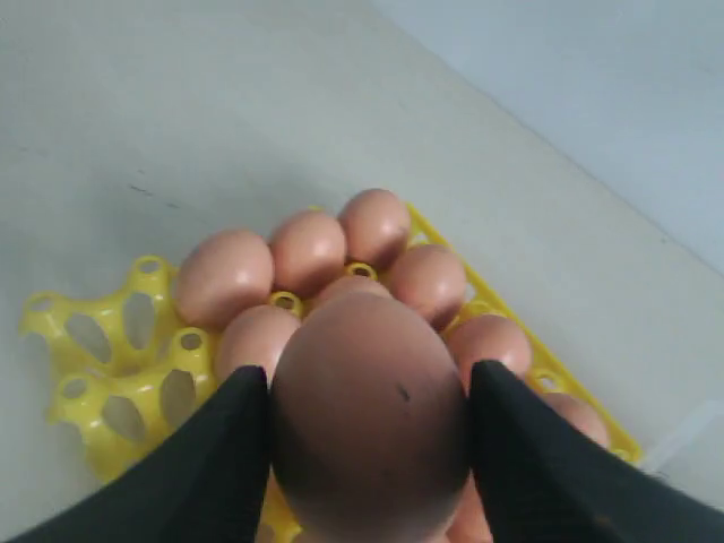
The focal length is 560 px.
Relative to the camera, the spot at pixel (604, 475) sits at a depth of 75mm.
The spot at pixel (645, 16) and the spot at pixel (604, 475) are 434mm apart.
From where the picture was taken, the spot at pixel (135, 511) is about 68mm away.
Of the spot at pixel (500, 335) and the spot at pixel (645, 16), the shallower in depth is the spot at pixel (500, 335).
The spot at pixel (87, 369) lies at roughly 255mm from the camera.
